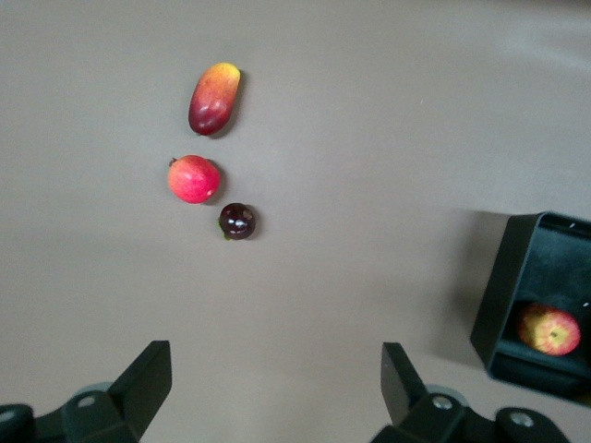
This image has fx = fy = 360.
Q: Which is the closer of the two, the spot at pixel column 406, row 96 or the spot at pixel column 118, row 293?
A: The spot at pixel column 406, row 96
Q: Need depth of the spot at pixel column 347, row 177 from the camera.
A: 0.590m
Q: Please report the distance between the lens and the spot at pixel column 474, row 304.
A: 0.583m
Q: dist the spot at pixel column 118, row 293 to the spot at pixel column 347, row 177?
A: 0.469m
Q: Say the depth of the spot at pixel column 349, row 250.
A: 0.600m
Q: i need the depth for the spot at pixel column 279, row 57
A: 0.589m
